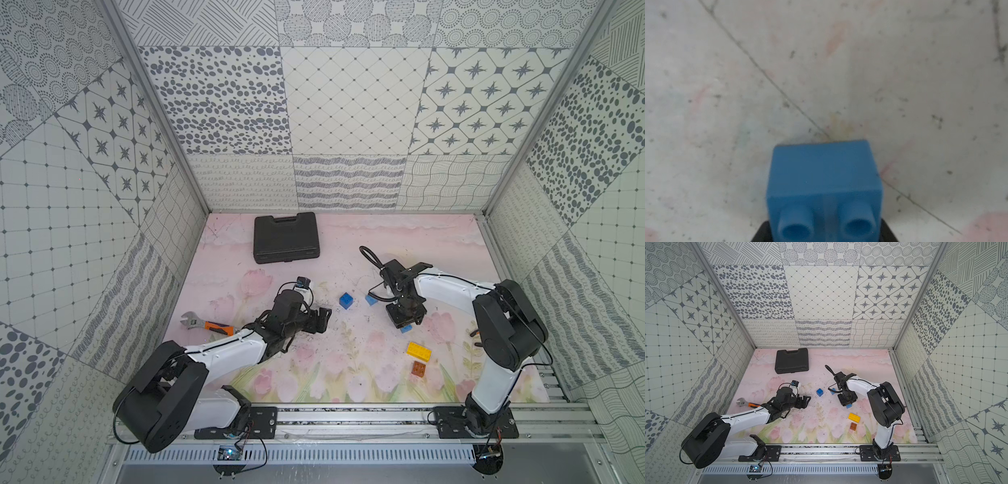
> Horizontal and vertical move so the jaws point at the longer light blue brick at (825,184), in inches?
right: 0.0in, up: 1.4in
